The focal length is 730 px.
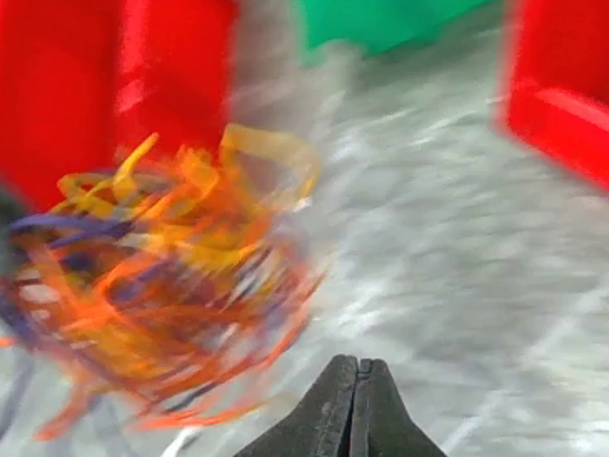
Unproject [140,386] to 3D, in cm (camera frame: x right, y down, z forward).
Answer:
(-4.2, 4.1, 19.1)

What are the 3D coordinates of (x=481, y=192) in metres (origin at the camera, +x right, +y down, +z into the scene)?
(0.078, -0.016, 0.312)

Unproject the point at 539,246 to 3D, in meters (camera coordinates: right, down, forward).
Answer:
(0.097, 0.007, 0.289)

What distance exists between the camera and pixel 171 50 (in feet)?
1.228

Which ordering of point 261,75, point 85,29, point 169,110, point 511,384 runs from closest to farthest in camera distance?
point 511,384 → point 169,110 → point 261,75 → point 85,29

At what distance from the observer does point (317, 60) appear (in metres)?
0.389

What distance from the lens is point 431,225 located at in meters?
0.320

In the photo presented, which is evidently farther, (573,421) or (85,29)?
(85,29)

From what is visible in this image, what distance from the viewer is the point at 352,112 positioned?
366 millimetres

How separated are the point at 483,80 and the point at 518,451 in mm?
166

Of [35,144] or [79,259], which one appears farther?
[35,144]

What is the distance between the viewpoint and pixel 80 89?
460 millimetres

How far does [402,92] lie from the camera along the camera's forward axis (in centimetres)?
35.3

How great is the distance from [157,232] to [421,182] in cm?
17.3

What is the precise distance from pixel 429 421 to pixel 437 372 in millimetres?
20

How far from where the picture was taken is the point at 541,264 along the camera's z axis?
0.286m

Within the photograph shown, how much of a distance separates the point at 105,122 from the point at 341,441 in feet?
1.324

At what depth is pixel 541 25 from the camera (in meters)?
0.252

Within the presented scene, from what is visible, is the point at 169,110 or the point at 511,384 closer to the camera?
the point at 511,384

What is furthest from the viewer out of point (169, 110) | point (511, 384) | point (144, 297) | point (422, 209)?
point (169, 110)

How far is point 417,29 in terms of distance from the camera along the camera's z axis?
34.2cm

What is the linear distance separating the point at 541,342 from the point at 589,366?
0.069 ft

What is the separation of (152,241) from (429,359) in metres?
0.155
